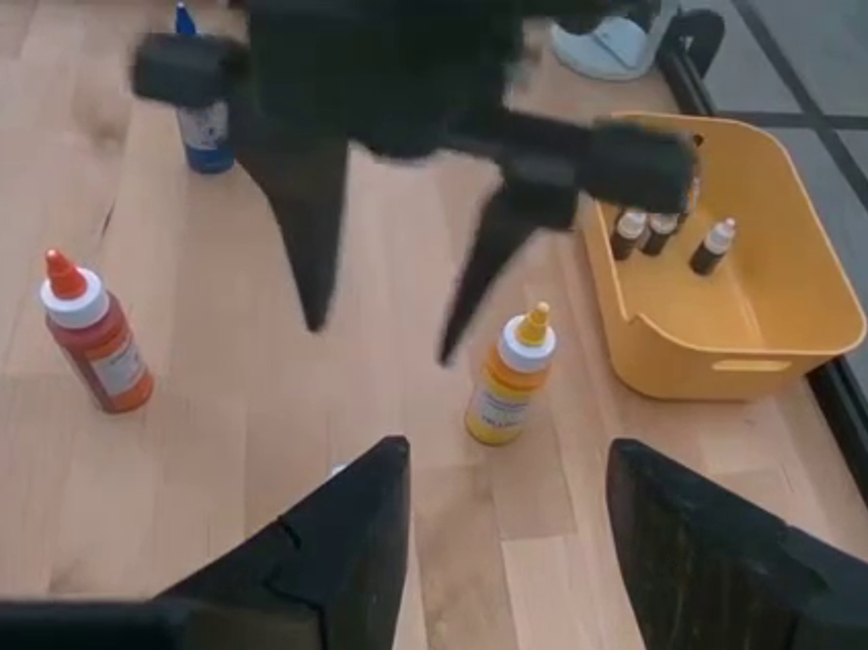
Give me the width of the orange-capped bottle at 85,314, please. Use a full sentence.
=> The span of the orange-capped bottle at 85,314 from edge to edge is 3.5 cm.
